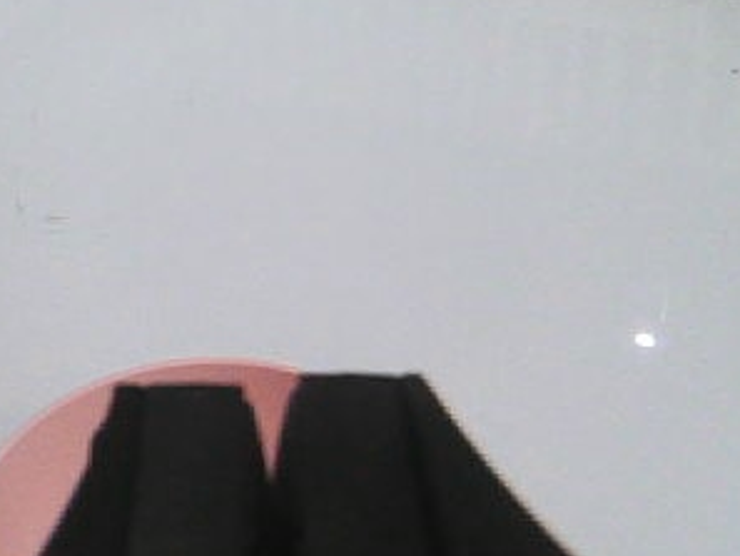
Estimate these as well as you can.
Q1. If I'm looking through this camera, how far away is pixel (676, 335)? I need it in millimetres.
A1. 525 millimetres

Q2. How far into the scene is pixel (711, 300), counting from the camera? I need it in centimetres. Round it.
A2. 55 centimetres

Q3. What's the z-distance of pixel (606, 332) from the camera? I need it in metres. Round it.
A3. 0.52 metres

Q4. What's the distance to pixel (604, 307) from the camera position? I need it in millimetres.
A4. 537 millimetres

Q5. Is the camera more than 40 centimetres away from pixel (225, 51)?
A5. Yes

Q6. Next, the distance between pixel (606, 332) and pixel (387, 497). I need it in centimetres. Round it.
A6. 43 centimetres

